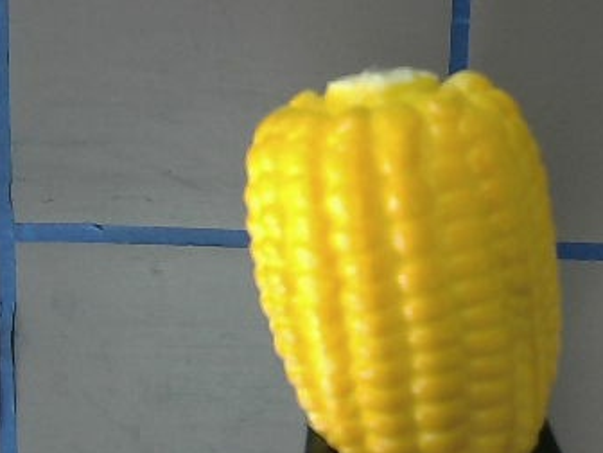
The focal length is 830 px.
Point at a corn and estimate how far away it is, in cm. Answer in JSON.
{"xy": [401, 229], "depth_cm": 12.5}
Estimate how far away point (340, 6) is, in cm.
43.2
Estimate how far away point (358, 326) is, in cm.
12.9
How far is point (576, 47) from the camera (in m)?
0.44
